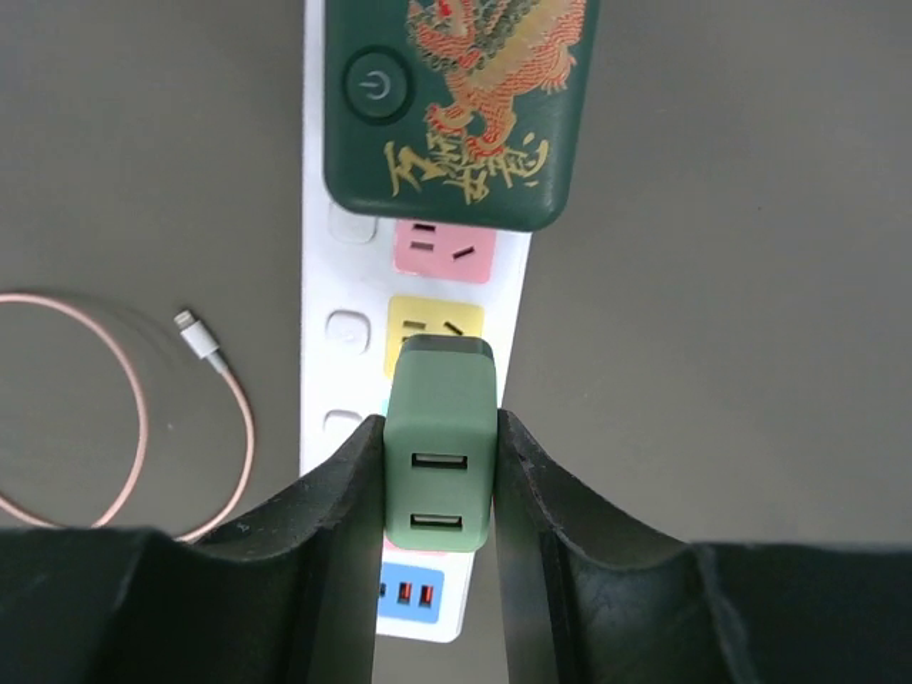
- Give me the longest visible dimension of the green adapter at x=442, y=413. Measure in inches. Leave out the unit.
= 2.2
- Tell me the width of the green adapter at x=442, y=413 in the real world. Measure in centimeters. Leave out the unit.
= 2.4
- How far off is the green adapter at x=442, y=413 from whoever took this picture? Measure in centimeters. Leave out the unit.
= 12.1
